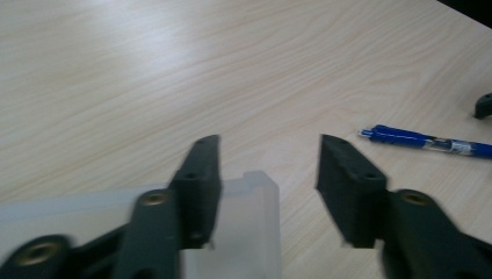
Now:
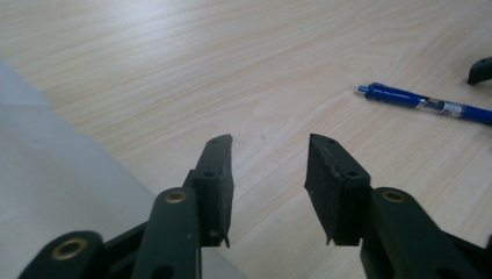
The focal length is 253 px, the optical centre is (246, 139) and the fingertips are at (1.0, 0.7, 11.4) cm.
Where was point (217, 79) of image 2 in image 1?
[222, 132]
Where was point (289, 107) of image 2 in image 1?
[293, 156]
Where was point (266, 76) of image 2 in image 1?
[269, 125]
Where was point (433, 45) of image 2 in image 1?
[435, 80]
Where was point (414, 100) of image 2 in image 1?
[420, 140]
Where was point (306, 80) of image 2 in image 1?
[310, 127]
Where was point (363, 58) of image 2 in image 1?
[365, 99]
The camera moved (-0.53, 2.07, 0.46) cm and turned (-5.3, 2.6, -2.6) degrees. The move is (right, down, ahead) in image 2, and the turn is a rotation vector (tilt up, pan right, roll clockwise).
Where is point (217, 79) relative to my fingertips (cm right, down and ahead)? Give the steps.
In image 1: (222, 132)
Lens distortion: small
Without the rotation = (222, 132) rotated by (5.3, -2.6, 2.6) degrees = (211, 107)
Disparity in y = 107 − 79 = 28 px
Pixels from centre = 107 − 139 = -32 px
Depth = (focal length × move down − pixels from centre × move ahead) ÷ disparity = (253 × 2.07 − (-32) × 0.46) ÷ 28 = (523.71 − (-14.72)) ÷ 28 = 538.43 ÷ 28 = 19.2 cm
Right of the camera = (x − centre x) × depth ÷ focal length = (217 − 246) × 19.2 ÷ 253 = -2.2 cm
Down from the camera = (y − centre y) × depth ÷ focal length = (79 − 139) × 19.2 ÷ 253 = -4.6 cm
From the fingertips = (right, down, depth) − fingertips = (-2.2, -4.6, 19.2) − (1.0, 0.7, 11.4) = (-3.2, -5.3, 7.8) cm
Between the fingers? no
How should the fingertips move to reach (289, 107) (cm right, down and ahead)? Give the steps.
In image 1: (293, 156)
Lens distortion: small
Without the rotation = (293, 156) rotated by (5.3, -2.6, 2.6) degrees = (281, 134)
Disparity in y = 134 − 107 = 27 px
Pixels from centre = 134 − 139 = -5 px
Depth = (focal length × move down − pixels from centre × move ahead) ÷ disparity = (253 × 2.07 − (-5) × 0.46) ÷ 27 = (523.71 − (-2.3)) ÷ 27 = 526.01 ÷ 27 = 19.5 cm
Right of the camera = (x − centre x) × depth ÷ focal length = (289 − 246) × 19.5 ÷ 253 = 3.3 cm
Down from the camera = (y − centre y) × depth ÷ focal length = (107 − 139) × 19.5 ÷ 253 = -2.5 cm
From the fingertips = (right, down, depth) − fingertips = (3.3, -2.5, 19.5) − (1.0, 0.7, 11.4) = (2.3, -3.2, 8.1) cm
Between the fingers? no
